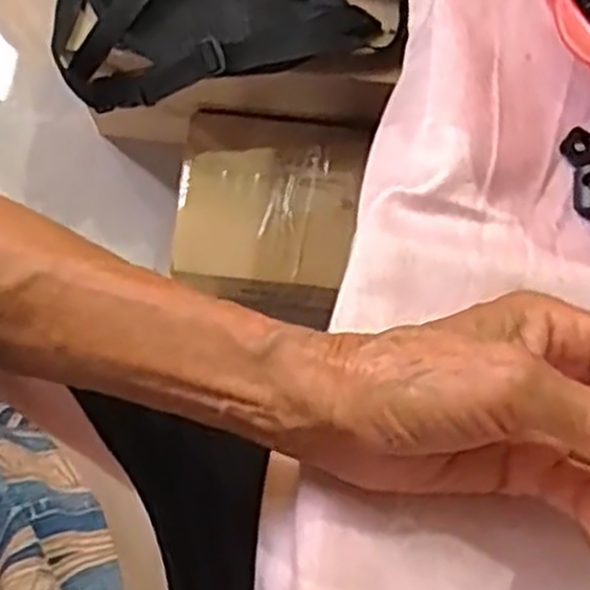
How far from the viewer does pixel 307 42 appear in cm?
69.0

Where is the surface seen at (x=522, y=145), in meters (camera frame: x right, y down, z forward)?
(0.100, -0.066, 0.360)

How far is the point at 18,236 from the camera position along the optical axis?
31.9 cm

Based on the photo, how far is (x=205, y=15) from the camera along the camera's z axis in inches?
28.33

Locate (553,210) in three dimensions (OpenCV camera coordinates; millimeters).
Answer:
(112, -37, 357)

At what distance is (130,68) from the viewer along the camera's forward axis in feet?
2.309

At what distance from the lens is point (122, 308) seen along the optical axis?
30.9cm

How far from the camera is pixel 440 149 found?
35.6cm

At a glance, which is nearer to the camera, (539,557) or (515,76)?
(539,557)

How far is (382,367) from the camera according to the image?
0.893 feet

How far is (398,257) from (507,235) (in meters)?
0.049

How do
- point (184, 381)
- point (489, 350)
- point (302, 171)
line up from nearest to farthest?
1. point (489, 350)
2. point (184, 381)
3. point (302, 171)

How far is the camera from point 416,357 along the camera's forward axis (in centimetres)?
27.0

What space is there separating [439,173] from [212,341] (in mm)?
127

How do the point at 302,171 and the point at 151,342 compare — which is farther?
the point at 302,171

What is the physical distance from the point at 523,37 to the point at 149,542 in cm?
28.2

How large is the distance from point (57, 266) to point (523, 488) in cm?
19.3

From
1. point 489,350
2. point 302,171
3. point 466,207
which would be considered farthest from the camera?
point 302,171

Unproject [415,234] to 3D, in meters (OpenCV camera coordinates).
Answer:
(0.051, -0.026, 0.346)

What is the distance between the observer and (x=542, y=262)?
34.5cm

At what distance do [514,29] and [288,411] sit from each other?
0.212 metres

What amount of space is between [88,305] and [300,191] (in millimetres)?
482

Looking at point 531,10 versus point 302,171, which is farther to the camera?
point 302,171
